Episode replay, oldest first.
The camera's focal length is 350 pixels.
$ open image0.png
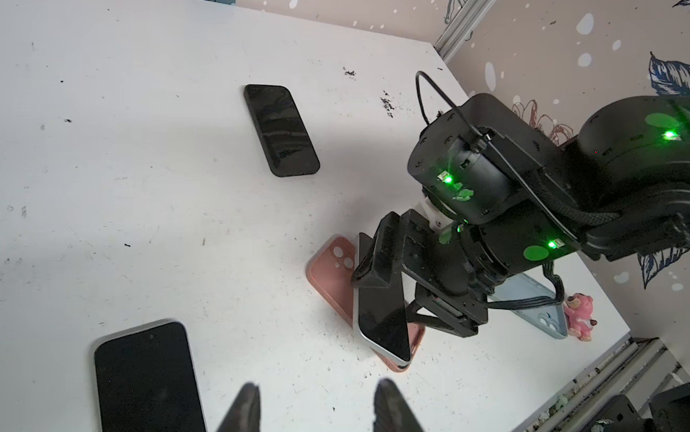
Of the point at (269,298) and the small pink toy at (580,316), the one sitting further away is the small pink toy at (580,316).
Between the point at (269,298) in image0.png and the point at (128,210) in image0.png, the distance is 0.17 metres.
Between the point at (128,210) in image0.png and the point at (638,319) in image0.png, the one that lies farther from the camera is the point at (638,319) in image0.png.
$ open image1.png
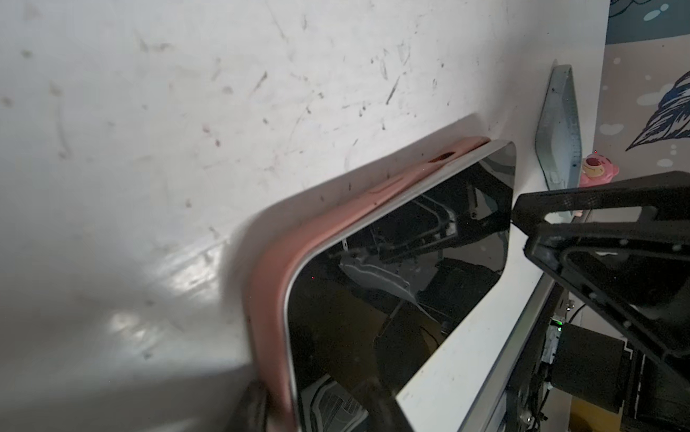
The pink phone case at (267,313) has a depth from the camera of 0.09 metres.
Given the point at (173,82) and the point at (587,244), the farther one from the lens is the point at (587,244).
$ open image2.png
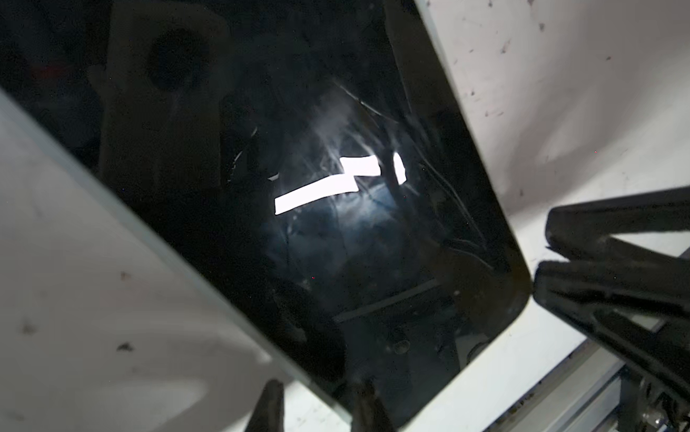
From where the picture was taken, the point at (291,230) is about 0.08 metres away.
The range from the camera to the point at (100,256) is 0.07 metres.
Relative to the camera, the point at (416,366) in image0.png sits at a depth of 0.42 metres.
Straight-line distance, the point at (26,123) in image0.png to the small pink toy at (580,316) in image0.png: 0.76 metres.
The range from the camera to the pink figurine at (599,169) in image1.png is 0.40 metres.
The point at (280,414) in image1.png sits 0.09 metres from the camera.
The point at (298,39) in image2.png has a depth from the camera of 0.07 metres.
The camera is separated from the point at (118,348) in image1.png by 0.07 metres.
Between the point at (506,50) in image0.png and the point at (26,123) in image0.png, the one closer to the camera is the point at (26,123) in image0.png.
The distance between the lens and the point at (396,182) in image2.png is 0.09 metres.
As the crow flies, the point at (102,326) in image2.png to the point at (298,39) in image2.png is 0.07 metres.
